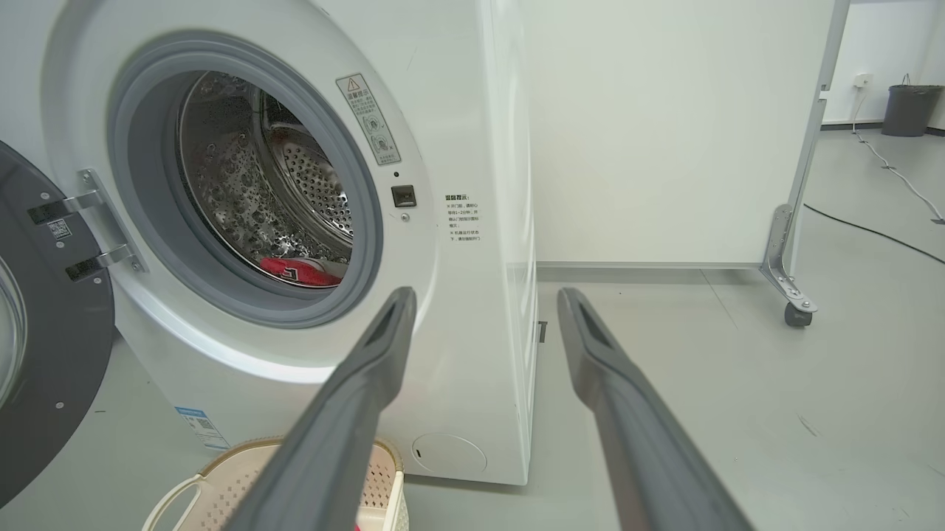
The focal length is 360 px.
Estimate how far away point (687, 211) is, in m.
0.830
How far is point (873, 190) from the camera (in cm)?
129.5
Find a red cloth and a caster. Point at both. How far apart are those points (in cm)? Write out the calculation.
Red cloth: pixel (293, 270), depth ~ 50.5 cm
Caster: pixel (799, 319), depth ~ 73.6 cm
Gap in the image plane ~ 93.6 cm
Depth gap = 73.6 - 50.5 = 23.1 cm
Total distance = sqrt(gap in the image plane**2 + depth gap**2) = sqrt(93.6**2 + 23.1**2) = 96.4 cm
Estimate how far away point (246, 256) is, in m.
0.512
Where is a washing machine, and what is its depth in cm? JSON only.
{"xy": [274, 144], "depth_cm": 69.3}
